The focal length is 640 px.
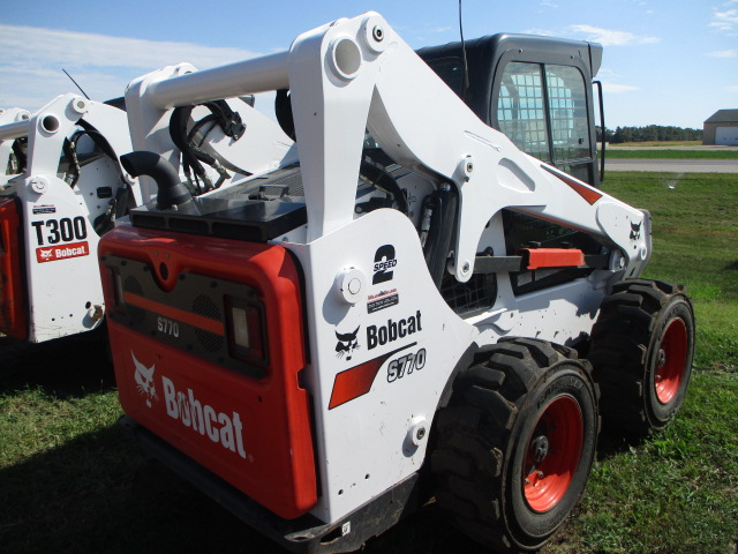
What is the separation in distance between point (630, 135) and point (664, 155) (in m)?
29.7

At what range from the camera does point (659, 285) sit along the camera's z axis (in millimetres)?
4039

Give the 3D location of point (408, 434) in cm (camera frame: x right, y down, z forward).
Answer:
(16, 65, 263)

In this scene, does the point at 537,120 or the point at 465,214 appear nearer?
the point at 465,214

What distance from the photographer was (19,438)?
176 inches

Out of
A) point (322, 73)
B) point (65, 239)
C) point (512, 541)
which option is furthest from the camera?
point (65, 239)

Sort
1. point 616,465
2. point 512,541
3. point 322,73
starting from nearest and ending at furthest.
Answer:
point 322,73, point 512,541, point 616,465

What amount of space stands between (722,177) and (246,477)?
26518 mm

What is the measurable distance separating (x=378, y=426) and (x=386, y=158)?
1.59 metres

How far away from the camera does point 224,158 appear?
13.7ft

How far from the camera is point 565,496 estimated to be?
3098mm

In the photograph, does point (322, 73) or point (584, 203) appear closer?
point (322, 73)

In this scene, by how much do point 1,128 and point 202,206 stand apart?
3.88 metres

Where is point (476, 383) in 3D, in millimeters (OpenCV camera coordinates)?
(459, 454, 2730)

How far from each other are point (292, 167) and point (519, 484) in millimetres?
2017

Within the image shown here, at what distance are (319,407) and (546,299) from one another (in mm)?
1871

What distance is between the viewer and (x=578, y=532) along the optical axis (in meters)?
3.16

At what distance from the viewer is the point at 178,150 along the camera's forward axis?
3523mm

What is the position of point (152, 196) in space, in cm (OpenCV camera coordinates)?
(-117, -43, 346)

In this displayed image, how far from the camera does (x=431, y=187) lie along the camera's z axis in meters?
2.92

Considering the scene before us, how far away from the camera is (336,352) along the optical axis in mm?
2285

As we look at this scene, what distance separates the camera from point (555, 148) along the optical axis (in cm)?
405
